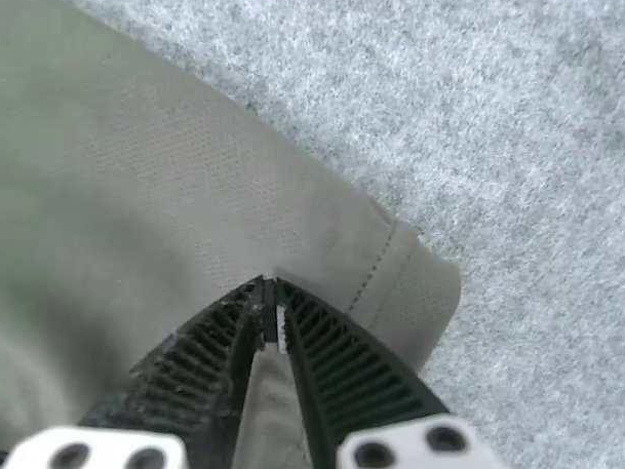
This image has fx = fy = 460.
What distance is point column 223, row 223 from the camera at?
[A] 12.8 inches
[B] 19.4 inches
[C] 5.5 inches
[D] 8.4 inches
[C]

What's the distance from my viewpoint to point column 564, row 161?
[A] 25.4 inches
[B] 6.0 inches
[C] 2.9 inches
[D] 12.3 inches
[B]

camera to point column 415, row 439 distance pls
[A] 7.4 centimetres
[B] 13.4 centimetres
[A]

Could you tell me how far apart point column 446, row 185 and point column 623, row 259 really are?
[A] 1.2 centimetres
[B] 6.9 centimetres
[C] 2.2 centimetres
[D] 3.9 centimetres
[B]

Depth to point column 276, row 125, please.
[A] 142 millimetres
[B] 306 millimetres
[A]

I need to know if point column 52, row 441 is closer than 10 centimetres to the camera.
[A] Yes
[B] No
[A]

